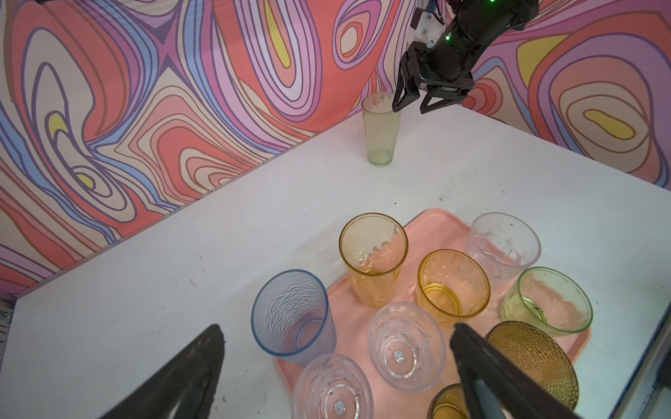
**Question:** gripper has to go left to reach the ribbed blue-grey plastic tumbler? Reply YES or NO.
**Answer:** YES

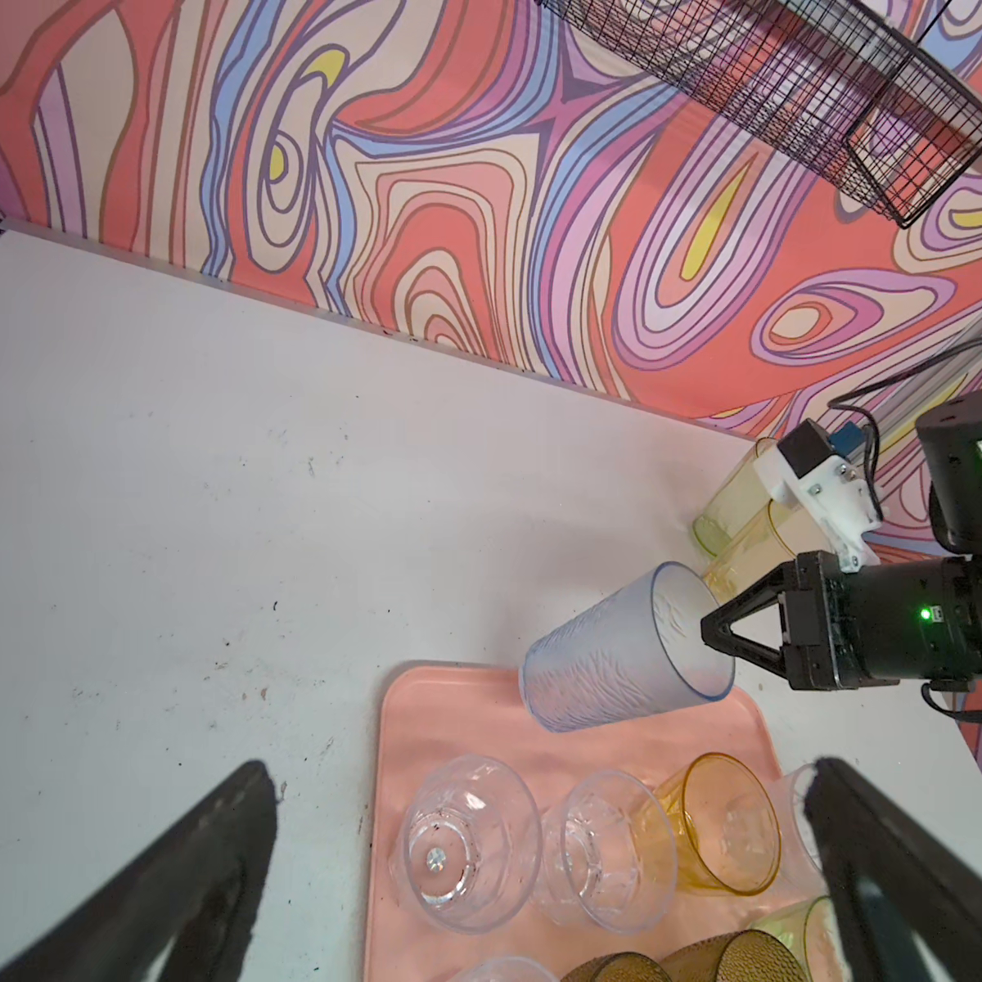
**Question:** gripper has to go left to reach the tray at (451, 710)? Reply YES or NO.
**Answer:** YES

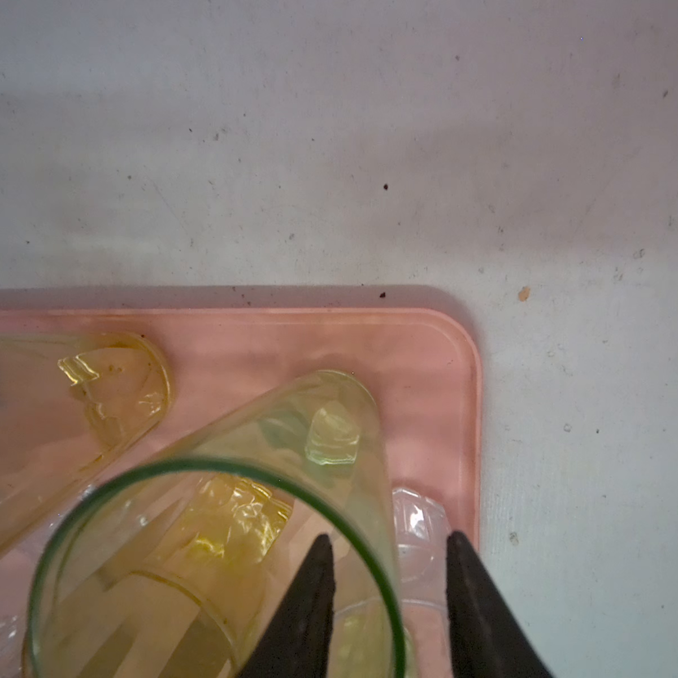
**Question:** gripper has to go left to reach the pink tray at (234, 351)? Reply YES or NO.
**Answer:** YES

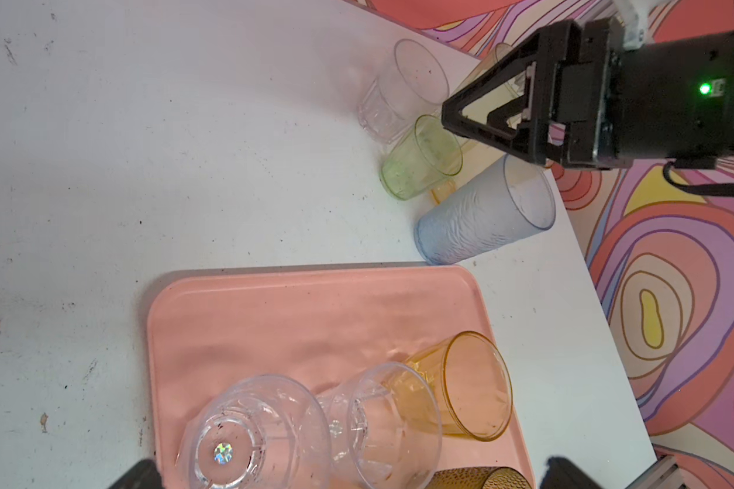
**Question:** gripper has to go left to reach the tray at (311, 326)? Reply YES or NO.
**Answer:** YES

